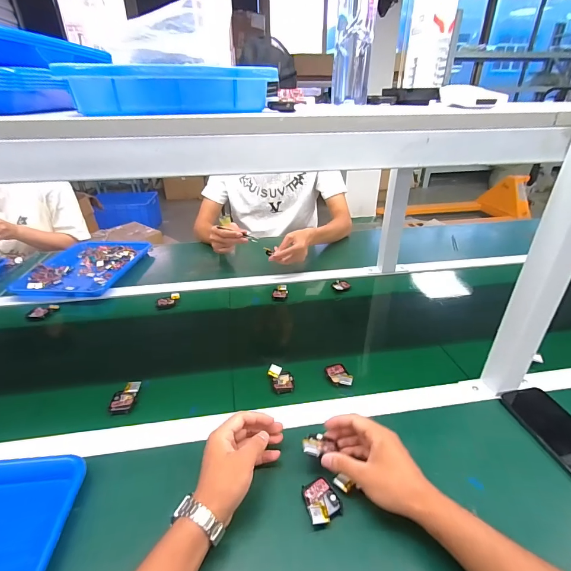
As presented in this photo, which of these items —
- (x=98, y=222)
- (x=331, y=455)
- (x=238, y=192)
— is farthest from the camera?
(x=98, y=222)

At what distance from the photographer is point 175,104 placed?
0.35 metres

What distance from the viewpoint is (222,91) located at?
1.154 ft

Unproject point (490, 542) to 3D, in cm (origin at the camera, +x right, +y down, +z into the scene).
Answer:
(18.9, 23.6, 31.5)

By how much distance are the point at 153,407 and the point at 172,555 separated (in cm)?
24.5

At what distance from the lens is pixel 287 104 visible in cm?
36.9

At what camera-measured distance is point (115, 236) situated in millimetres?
2197

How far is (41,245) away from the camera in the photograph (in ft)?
3.28

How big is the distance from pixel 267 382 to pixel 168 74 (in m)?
0.45

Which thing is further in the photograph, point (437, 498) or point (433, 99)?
point (433, 99)

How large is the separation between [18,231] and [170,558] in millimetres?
1020

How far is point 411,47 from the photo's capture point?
0.58 metres

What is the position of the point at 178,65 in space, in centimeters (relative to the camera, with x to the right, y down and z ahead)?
(-10.7, -21.8, 32.3)

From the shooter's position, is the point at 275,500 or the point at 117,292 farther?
the point at 117,292

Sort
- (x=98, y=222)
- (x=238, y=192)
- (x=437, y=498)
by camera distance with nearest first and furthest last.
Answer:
(x=437, y=498), (x=238, y=192), (x=98, y=222)

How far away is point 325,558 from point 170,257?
861 mm

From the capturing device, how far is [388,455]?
1.262 ft

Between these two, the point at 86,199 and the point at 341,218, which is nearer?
the point at 341,218

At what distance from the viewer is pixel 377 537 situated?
373 millimetres

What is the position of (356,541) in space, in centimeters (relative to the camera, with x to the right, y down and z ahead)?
(7.6, 28.0, 37.3)

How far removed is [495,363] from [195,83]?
22.72 inches

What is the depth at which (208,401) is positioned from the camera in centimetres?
54.2

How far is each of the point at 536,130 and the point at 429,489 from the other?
0.41m
